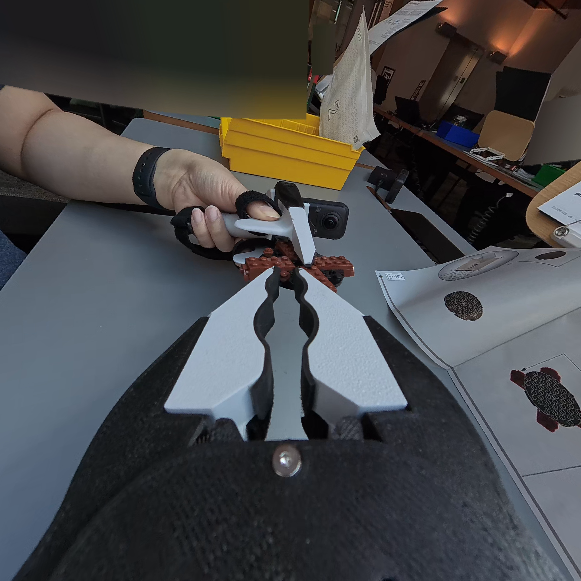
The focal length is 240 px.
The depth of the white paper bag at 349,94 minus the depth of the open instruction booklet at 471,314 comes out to 26.2 centimetres.
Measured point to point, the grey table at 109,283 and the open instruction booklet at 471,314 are 37.6 centimetres apart.
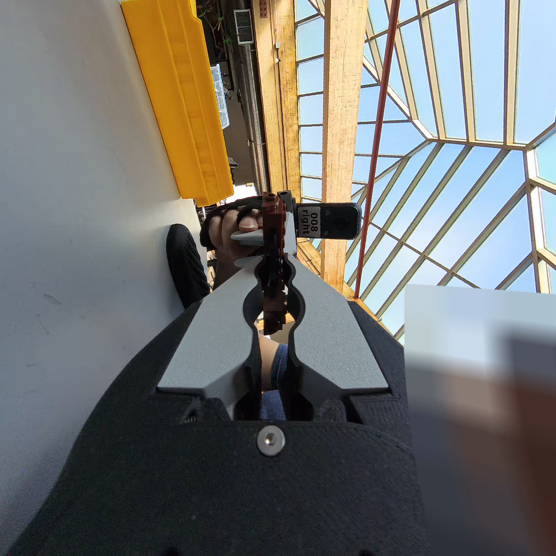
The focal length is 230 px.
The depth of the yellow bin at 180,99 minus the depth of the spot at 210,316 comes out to 29.0 centimetres.
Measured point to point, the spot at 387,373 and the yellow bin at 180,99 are 48.3 centimetres apart.
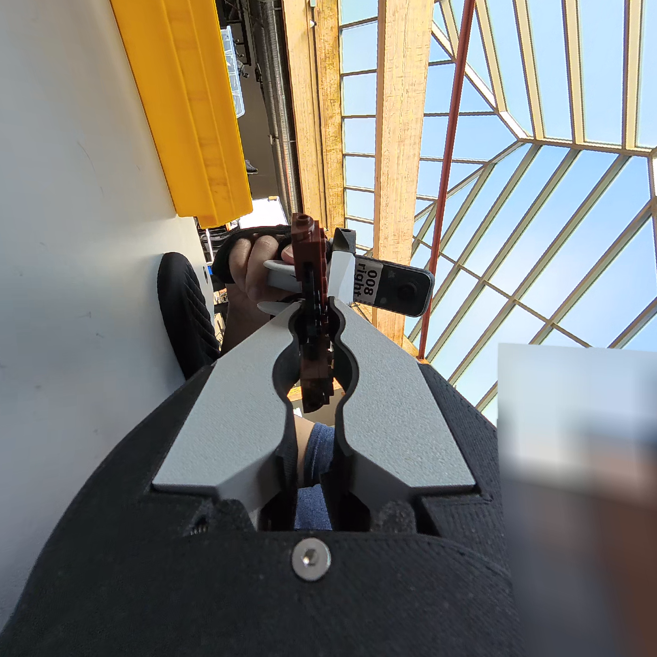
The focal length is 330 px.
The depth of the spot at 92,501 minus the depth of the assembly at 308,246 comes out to -5.0 centimetres.
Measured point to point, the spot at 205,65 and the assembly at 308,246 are 39.6 centimetres apart.
